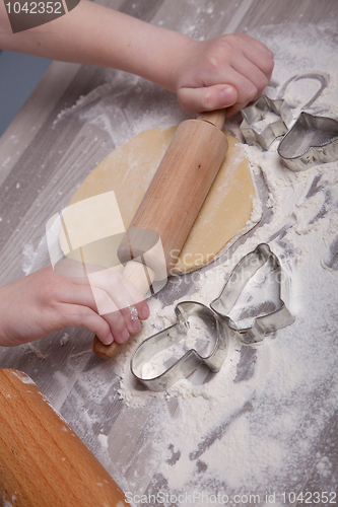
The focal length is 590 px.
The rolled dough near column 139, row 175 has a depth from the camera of 50.1 cm.
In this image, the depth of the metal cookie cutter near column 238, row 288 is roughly 43.8 cm.
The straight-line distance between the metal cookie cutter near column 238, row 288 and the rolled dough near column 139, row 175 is 13.4 cm.
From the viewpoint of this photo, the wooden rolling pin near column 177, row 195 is 44.2 cm away.
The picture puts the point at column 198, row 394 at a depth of 42.0 cm.
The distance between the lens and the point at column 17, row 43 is 53.5 cm.
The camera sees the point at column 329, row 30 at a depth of 50.8 cm.
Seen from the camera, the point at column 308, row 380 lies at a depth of 39.8 cm.
